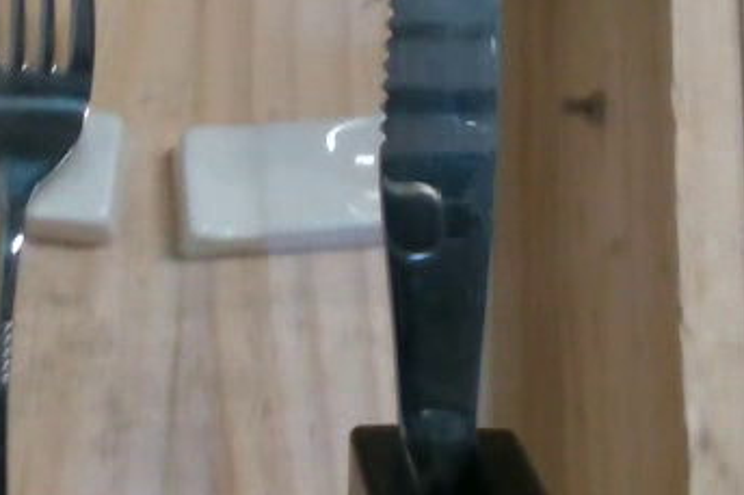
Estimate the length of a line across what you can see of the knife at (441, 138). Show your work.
Physical size ≈ 1.4 cm
Endpoints: (386, 135), (496, 141)
Size in the image = √((496 - 386)² + (141 - 135)²) = 110 px
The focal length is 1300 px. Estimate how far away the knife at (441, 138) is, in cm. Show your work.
Distance from the camera = focal length × physical size / size in the image = 1300 × 1.4 / 110 = 16.5 cm
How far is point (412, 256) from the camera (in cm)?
17.0
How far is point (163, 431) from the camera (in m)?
0.34
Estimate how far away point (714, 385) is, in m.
0.26
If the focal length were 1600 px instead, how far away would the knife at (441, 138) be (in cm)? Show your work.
Distance from the camera = focal length × physical size / size in the image = 1600 × 1.4 / 110 = 20.4 cm
